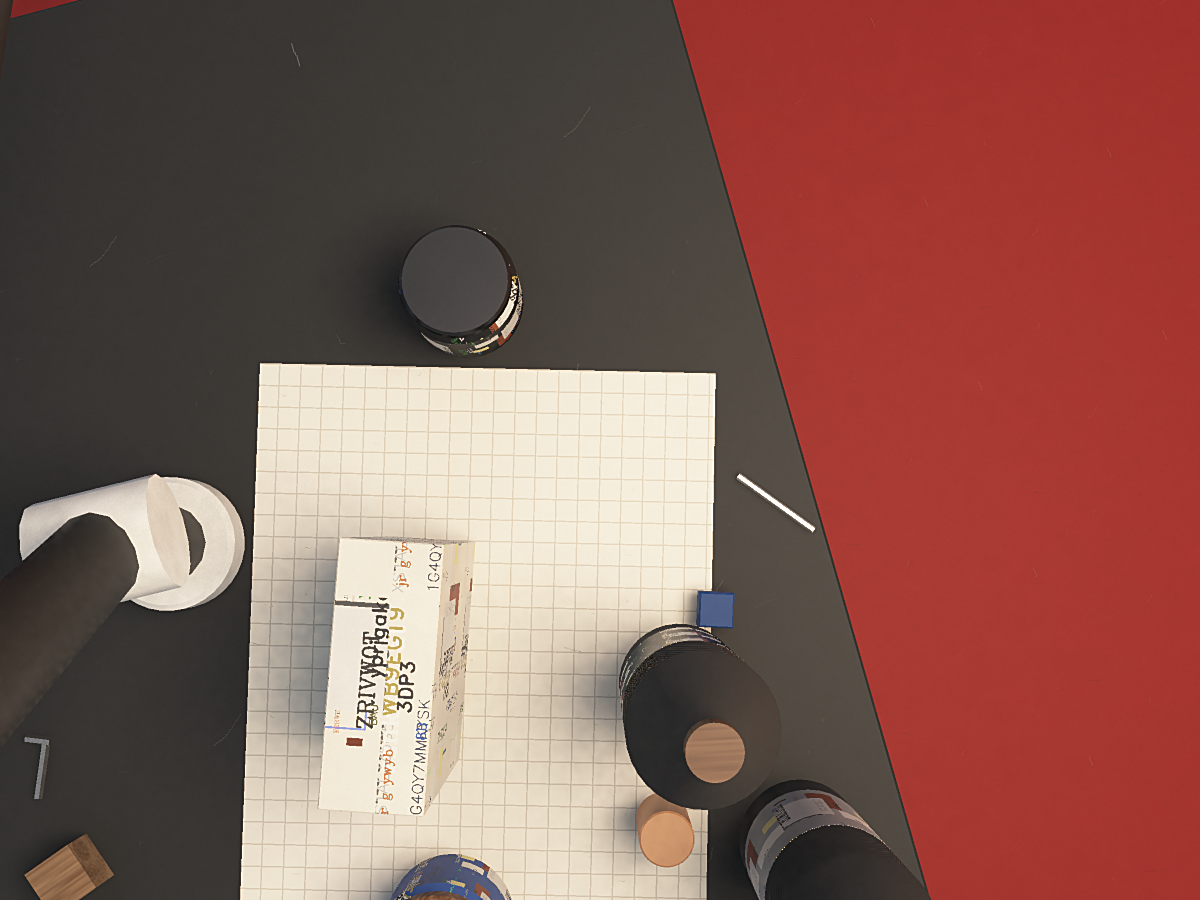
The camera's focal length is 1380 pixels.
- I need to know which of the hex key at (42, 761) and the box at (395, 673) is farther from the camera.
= hex key
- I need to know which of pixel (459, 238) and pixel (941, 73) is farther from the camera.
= pixel (941, 73)
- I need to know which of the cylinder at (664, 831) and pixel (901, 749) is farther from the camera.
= pixel (901, 749)
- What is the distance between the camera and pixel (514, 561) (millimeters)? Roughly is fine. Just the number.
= 1011
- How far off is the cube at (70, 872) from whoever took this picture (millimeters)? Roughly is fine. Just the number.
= 962
